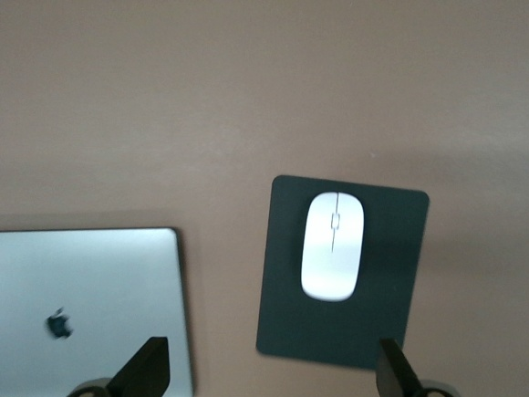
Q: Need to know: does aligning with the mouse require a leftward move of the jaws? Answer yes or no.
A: No.
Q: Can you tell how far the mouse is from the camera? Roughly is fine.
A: 35cm.
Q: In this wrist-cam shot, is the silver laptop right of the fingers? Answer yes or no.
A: No.
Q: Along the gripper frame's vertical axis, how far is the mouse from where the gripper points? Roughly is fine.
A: 3cm up.
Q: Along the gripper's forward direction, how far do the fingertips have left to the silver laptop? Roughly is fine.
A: 23cm.
